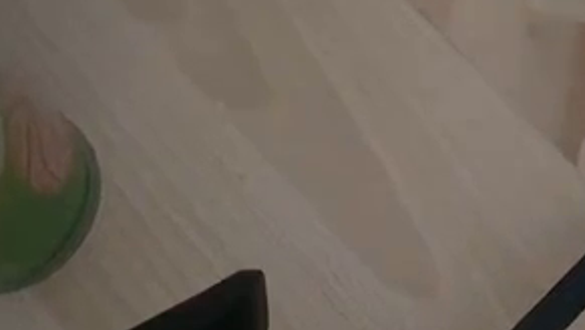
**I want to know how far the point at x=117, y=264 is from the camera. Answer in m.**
0.227 m or so.

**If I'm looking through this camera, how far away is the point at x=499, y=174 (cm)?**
22.6 cm or so.

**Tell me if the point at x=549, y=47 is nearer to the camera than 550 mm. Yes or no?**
yes

